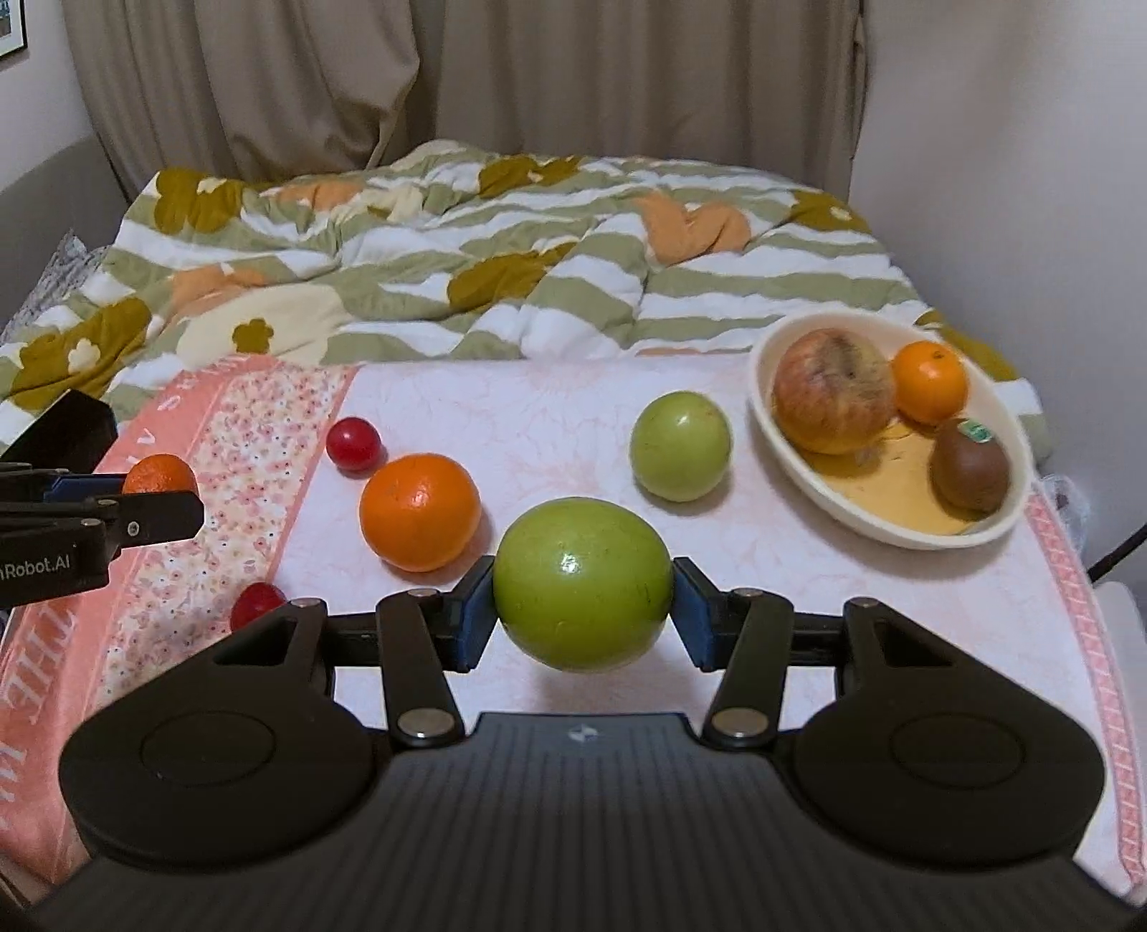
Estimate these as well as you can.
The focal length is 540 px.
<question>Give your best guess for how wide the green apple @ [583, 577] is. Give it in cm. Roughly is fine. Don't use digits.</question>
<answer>Four centimetres.</answer>
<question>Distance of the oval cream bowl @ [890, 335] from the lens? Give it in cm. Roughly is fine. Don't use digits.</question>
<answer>Thirty-four centimetres.</answer>
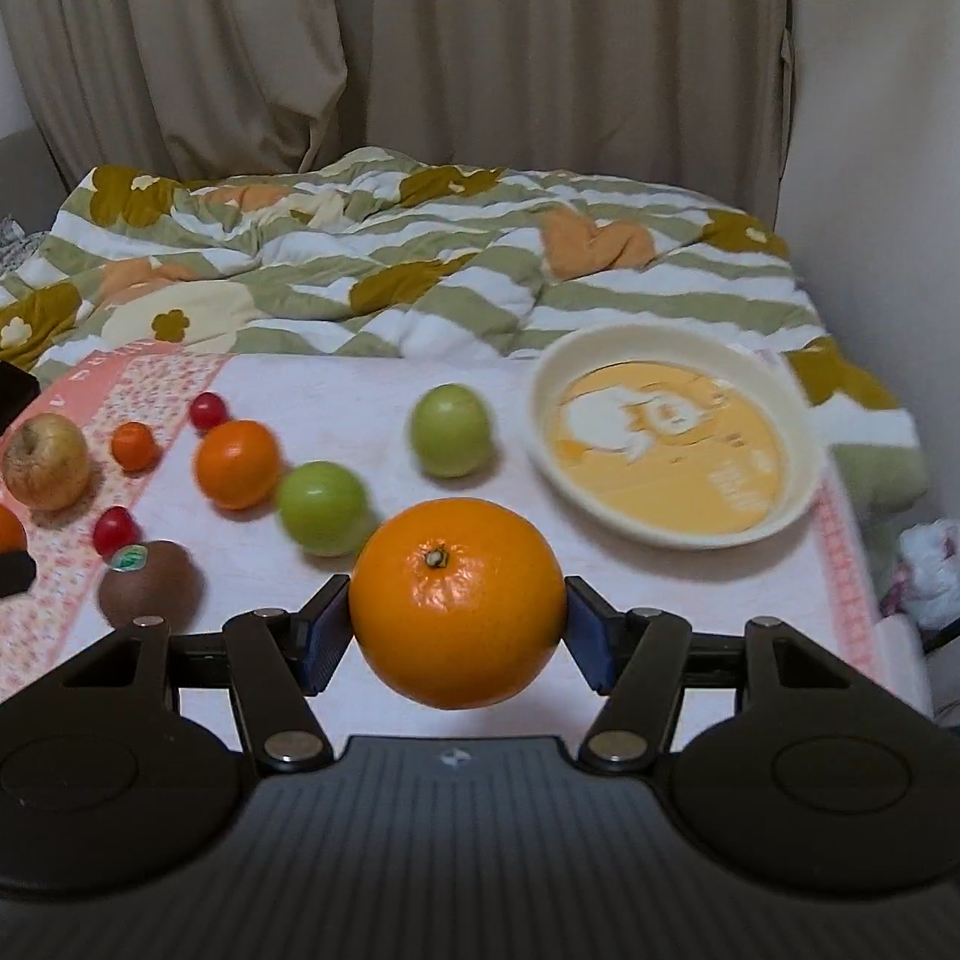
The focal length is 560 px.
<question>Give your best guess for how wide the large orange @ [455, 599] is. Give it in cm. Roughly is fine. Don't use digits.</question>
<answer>Five centimetres.</answer>
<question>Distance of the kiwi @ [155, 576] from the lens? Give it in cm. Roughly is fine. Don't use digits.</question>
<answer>Twenty-six centimetres.</answer>
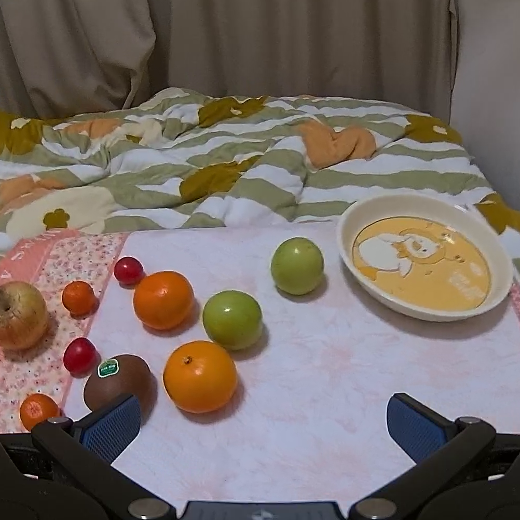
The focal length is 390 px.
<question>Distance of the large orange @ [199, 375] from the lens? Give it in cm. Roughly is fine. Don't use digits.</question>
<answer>Twenty-eight centimetres.</answer>
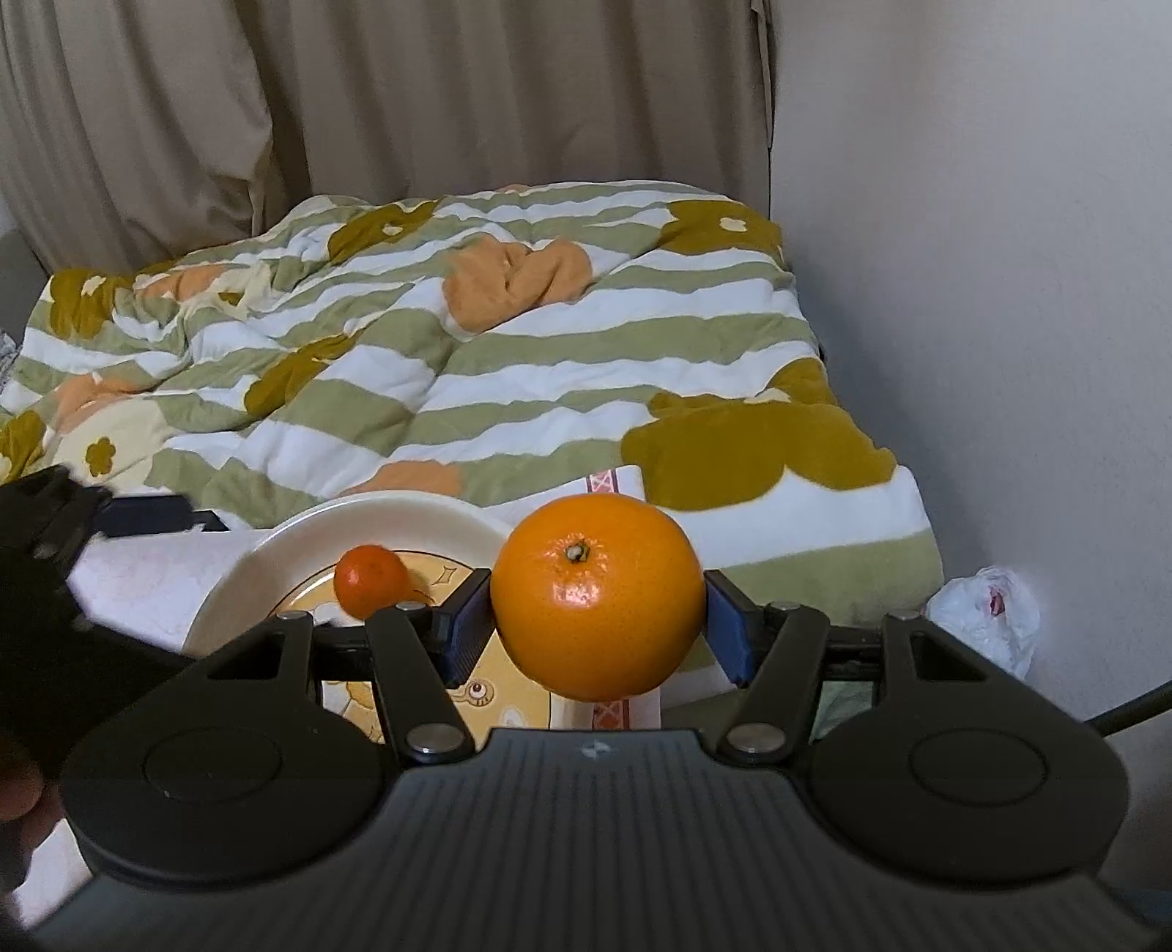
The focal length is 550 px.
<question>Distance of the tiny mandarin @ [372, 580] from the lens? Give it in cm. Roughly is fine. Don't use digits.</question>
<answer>Twenty-three centimetres.</answer>
